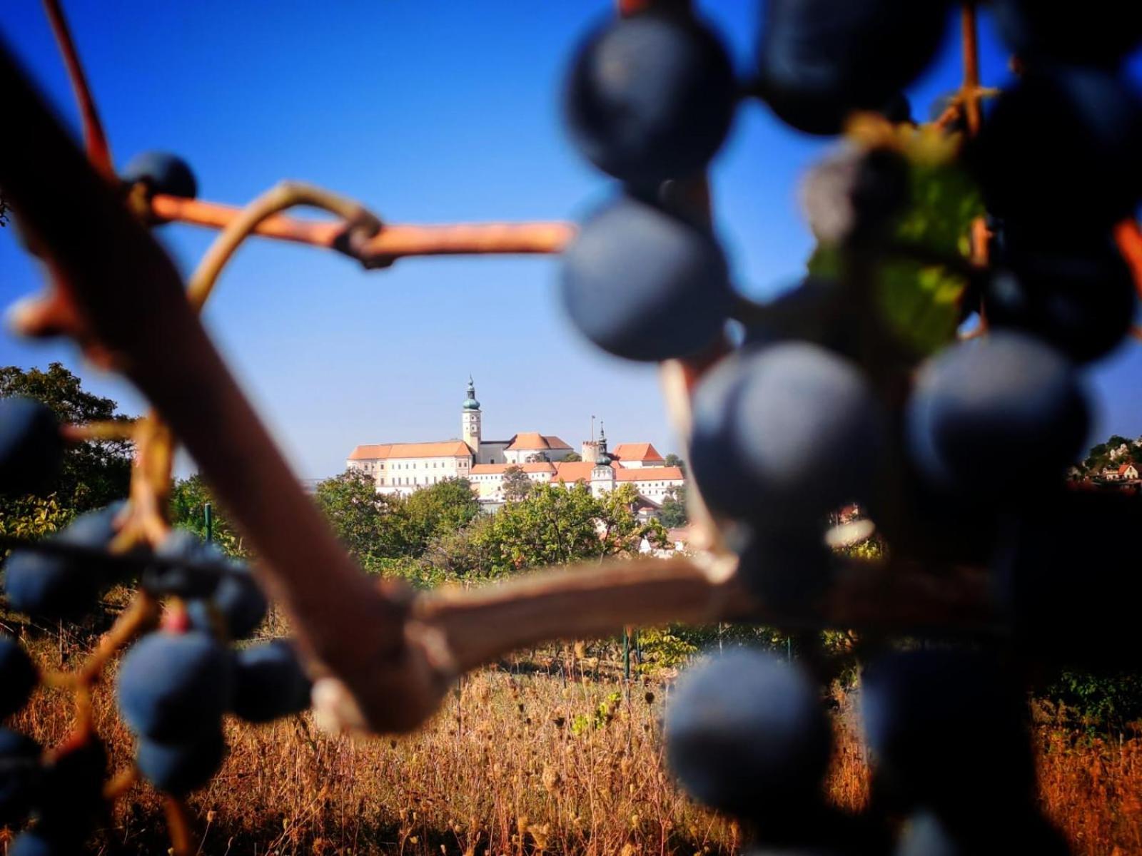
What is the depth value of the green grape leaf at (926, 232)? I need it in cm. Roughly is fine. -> 10
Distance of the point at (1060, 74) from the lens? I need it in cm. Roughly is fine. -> 10
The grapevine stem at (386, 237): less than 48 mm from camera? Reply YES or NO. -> NO
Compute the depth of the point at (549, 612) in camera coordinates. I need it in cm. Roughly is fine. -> 10
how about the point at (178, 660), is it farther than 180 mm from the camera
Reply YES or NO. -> NO
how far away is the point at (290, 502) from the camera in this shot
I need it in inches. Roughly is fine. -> 4
